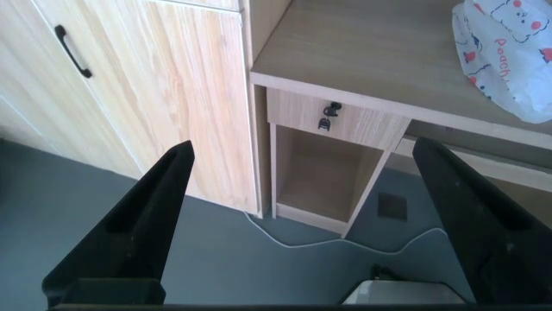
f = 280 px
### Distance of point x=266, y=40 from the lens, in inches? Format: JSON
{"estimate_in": 23.1}

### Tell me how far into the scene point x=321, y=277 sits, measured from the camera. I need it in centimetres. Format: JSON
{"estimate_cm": 102.3}

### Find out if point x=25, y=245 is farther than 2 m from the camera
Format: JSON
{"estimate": false}

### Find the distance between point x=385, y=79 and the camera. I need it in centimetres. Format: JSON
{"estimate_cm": 54.6}

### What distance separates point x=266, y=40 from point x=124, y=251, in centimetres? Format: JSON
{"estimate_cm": 58.1}

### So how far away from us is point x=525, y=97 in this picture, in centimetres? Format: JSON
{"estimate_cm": 46.2}

